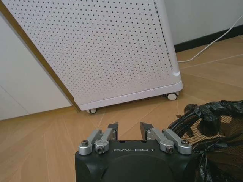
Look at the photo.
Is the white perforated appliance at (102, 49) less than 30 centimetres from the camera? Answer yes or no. no
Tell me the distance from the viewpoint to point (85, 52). 62.6 centimetres
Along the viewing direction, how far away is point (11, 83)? 89.0 centimetres
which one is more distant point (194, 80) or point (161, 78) point (194, 80)
